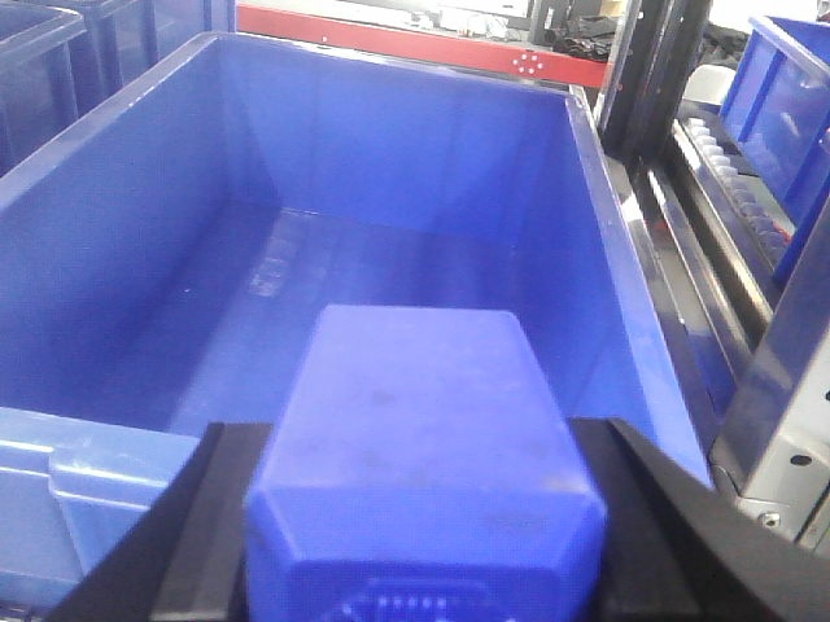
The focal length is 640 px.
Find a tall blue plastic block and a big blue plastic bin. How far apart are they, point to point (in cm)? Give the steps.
Tall blue plastic block: pixel (422, 489), depth ≈ 6.9 cm
Big blue plastic bin: pixel (776, 106), depth ≈ 87.7 cm
Difference across the image ≈ 56.1 cm
Depth difference = 87.7 − 6.9 = 80.8 cm
Distance = √(difference across the image² + depth difference²) = √(56.1² + 80.8²) = 98.4 cm
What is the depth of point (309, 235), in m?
0.65
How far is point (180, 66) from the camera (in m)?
0.52
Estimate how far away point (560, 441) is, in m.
0.08
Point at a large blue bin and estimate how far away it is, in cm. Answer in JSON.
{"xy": [263, 182], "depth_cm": 66.3}
